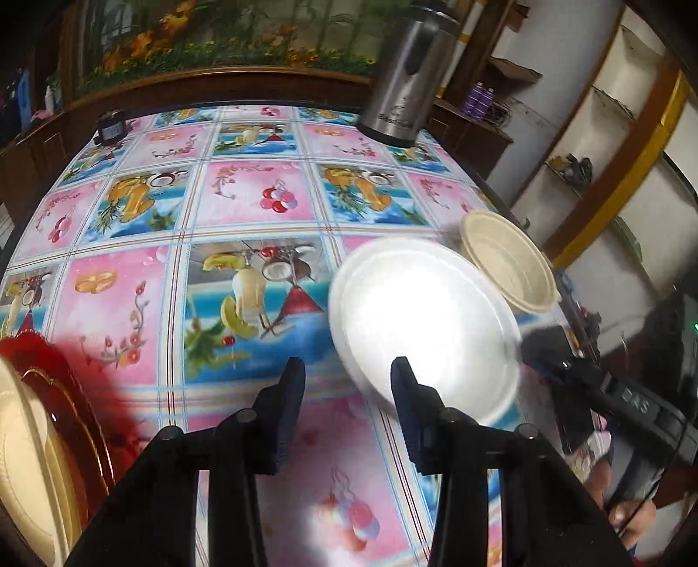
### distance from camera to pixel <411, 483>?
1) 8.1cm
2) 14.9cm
2) 14.9cm

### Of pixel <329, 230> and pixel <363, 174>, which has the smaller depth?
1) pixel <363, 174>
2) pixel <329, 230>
2) pixel <329, 230>

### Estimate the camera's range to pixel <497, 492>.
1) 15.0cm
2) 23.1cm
1) 15.0cm

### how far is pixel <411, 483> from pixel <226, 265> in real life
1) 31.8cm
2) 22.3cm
2) 22.3cm

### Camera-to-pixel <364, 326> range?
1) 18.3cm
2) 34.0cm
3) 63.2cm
1) 18.3cm

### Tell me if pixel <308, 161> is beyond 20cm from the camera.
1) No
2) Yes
2) Yes

